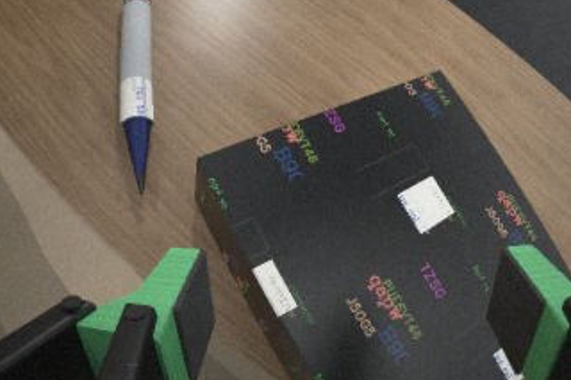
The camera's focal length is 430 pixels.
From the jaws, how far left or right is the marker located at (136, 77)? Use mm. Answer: 103 millimeters left.
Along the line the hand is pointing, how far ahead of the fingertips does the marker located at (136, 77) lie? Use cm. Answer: Estimated 11.2 centimeters.
